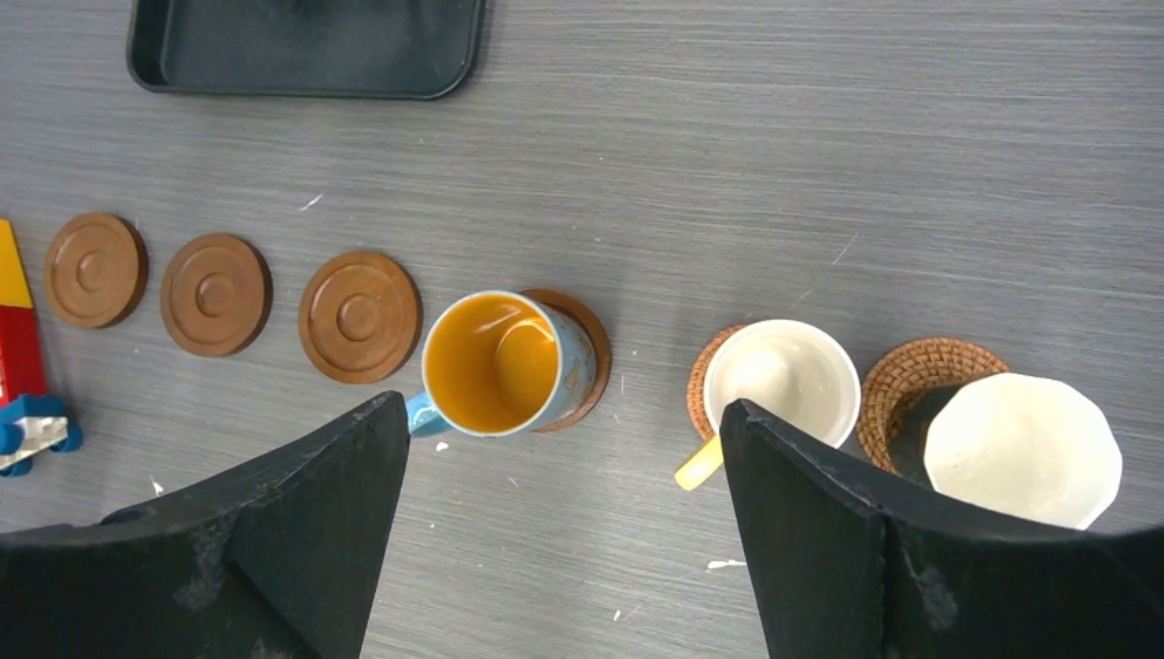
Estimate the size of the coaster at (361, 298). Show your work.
Physical size ≈ 10.8 cm
Edges: (360, 251), (360, 382)
Size in the image = 382 − 251 = 131 px
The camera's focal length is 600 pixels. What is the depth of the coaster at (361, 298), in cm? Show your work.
Distance from the camera = focal length × physical size ÷ size in the image = 600 × 10.8 ÷ 131 = 49.5 cm
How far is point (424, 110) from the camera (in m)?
0.497
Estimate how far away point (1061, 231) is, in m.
0.392
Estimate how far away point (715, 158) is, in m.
0.444
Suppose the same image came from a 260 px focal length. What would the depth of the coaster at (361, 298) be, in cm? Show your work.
Distance from the camera = focal length × physical size ÷ size in the image = 260 × 10.8 ÷ 131 = 21.4 cm
